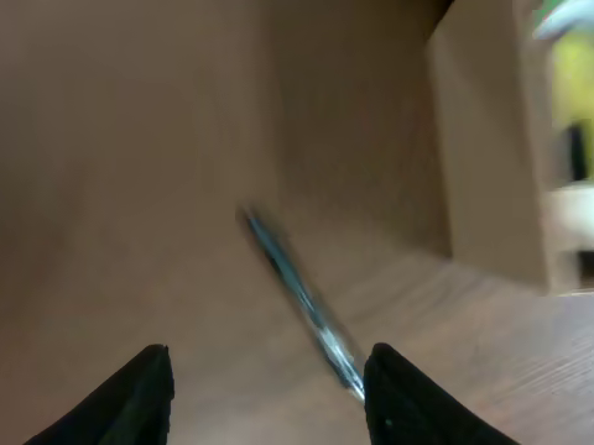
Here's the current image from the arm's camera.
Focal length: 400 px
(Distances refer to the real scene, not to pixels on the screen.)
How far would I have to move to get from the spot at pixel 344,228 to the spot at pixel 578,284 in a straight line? Around 124 mm.
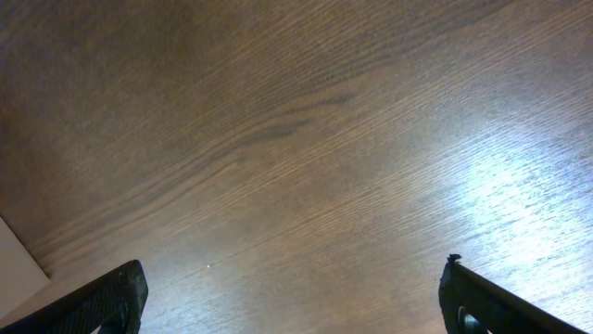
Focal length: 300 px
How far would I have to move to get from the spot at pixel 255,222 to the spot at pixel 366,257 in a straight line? Around 103 mm.
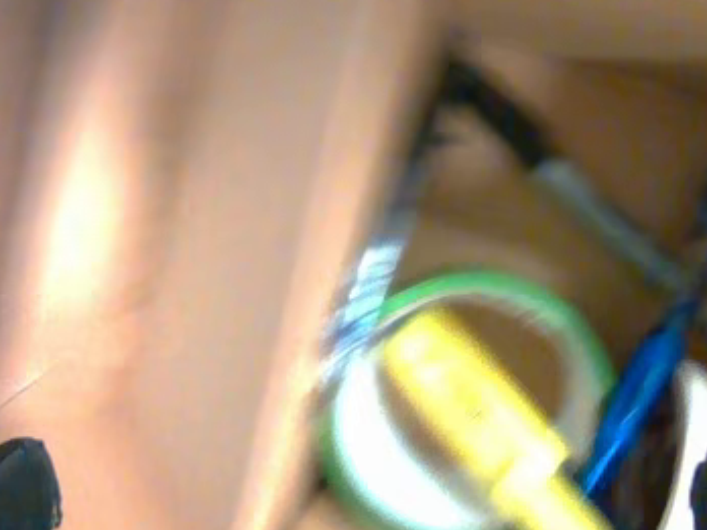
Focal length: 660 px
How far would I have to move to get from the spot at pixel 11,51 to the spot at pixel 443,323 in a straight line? Around 215 mm.
